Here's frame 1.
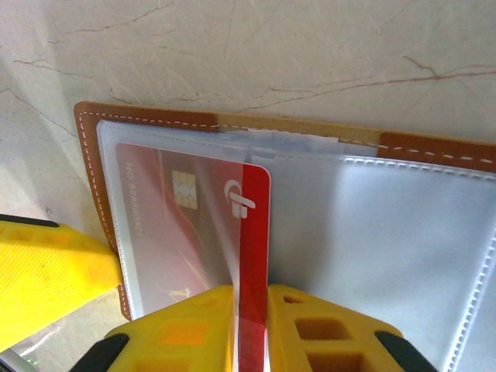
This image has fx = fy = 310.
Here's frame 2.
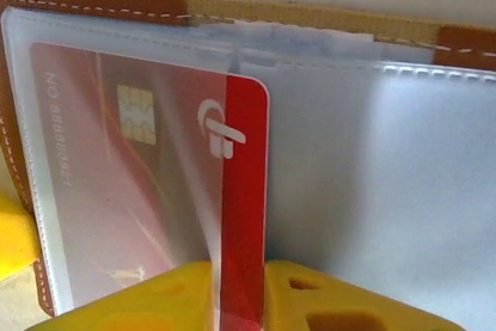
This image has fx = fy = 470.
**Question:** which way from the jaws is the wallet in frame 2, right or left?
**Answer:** right

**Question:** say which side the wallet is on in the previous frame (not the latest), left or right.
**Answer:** right

